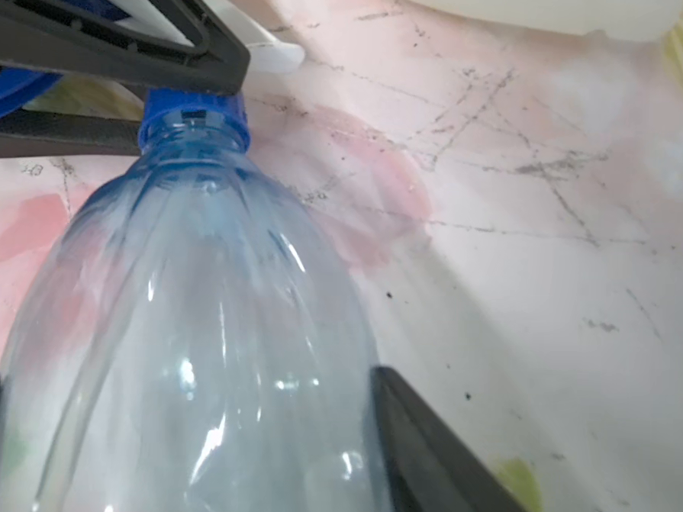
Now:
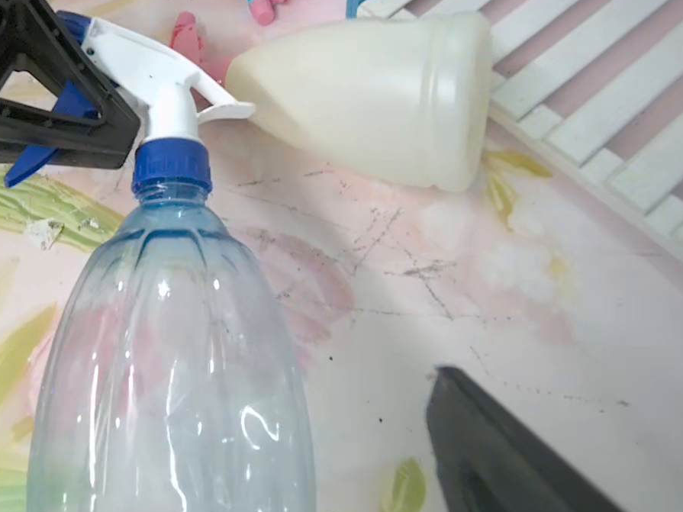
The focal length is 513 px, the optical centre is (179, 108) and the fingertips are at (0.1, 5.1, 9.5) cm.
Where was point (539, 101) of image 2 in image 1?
out of view
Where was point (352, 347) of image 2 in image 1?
[426, 280]
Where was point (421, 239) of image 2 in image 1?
[547, 117]
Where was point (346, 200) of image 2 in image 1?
[423, 56]
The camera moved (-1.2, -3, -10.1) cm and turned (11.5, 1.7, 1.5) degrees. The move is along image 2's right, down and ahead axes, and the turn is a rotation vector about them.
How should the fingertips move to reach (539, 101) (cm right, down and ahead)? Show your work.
Same point in image 1: out of view, so can't triangulate
Depth ≈ 27.4 cm
Right of the camera = (x − centre x) × depth / focal length = (539 − 179) × 27.4 / 513 = 19.2 cm
Down from the camera = (y − centre y) × depth / focal length = (101 − 108) × 27.4 / 513 = -0.4 cm
From the fingertips = (right, down, depth) − fingertips = (19.2, -0.4, 27.4) − (0.1, 5.1, 9.5) = (19.1, -5.5, 17.9) cm
Would closing now pinch that exact spot? no
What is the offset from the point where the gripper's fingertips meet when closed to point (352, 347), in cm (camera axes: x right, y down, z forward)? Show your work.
Same point in image 1: (426, 280)
Lens distortion: small
Corrected for the turn = (426, 280) rotated by (-11.5, -1.7, -1.5) degrees = (435, 394)
Shift in x = 435 − 352 = 83 px
Pixels from centre = 435 − 179 = 256 px
Depth = (focal length × move right − pixels from centre × move ahead) / shift = (513 × (-1.2) − 256 × (-10.1)) / 83 = (-615.6 − (-2585.6)) / 83 = 1970 / 83 = 23.7 cm
Right of the camera ≈ 8.0 cm
Down from the camera ≈ 10.3 cm
From the fingertips = (right, down, depth) − fingertips = (8.0, 10.3, 23.7) − (0.1, 5.1, 9.5) = (7.9, 5.2, 14.2) cm
Would closing now pinch that exact spot? no
